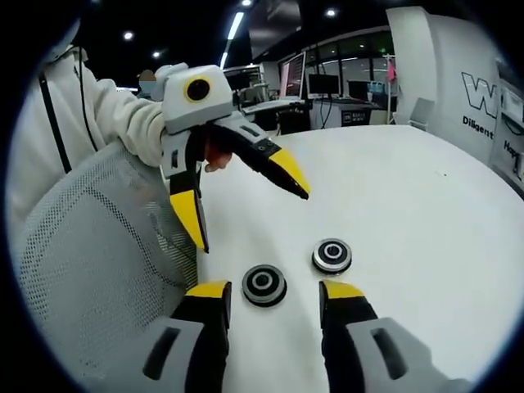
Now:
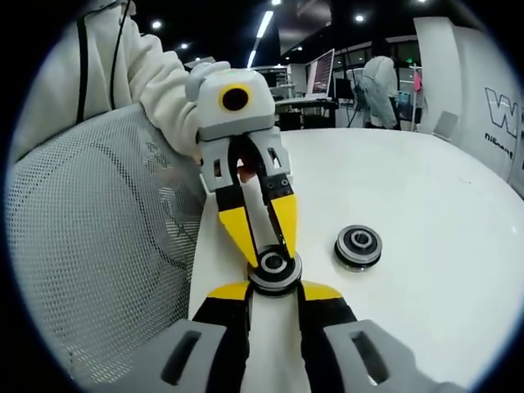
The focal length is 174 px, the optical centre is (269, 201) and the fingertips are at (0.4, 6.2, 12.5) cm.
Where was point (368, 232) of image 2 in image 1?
[339, 243]
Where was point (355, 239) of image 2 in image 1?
[328, 252]
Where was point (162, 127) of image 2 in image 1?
[137, 151]
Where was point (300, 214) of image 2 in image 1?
[278, 230]
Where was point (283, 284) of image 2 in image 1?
[271, 297]
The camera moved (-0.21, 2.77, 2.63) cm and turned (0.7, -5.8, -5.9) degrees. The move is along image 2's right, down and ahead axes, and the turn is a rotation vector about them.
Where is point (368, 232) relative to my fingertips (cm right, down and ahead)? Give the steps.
Match in image 1: (339, 243)
Lens distortion: noticeable, but triangulation still works here
Corrected for the turn = (339, 243) rotated by (-0.7, 5.8, 5.9) degrees = (356, 256)
Parallax in y = 256 - 232 = 24 px
Pixels from centre = 256 - 201 = 55 px
Depth = (focal length * move down - pixels from centre * move ahead) / parallax = (174 * 2.77 - 55 * 2.63) / 24 = (481.98 - 144.65) / 24 = 337.33 / 24 = 14.1 cm
Right of the camera ~ 9.3 cm
Down from the camera ~ 2.9 cm
From the fingertips = (right, down, depth) - fingertips = (9.3, 2.9, 14.1) - (0.4, 6.2, 12.5) = (8.9, -3.3, 1.6) cm
Would the fingertips close on that exact spot? no
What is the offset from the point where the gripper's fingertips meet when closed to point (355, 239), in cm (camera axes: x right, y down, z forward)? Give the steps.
Match in image 1: (328, 252)
Lens distortion: small
Corrected for the turn = (328, 252) rotated by (-0.7, 5.8, 5.9) degrees = (343, 263)
Parallax in y = 263 - 239 = 24 px
Pixels from centre = 263 - 201 = 62 px
Depth = (focal length * move down - pixels from centre * move ahead) / parallax = (174 * 2.77 - 62 * 2.63) / 24 = (481.98 - 163.06) / 24 = 318.92 / 24 = 13.3 cm
Right of the camera ~ 7.4 cm
Down from the camera ~ 3.3 cm
From the fingertips = (right, down, depth) - fingertips = (7.4, 3.3, 13.3) - (0.4, 6.2, 12.5) = (7.0, -2.9, 0.8) cm
Would the fingertips close on that exact spot? no
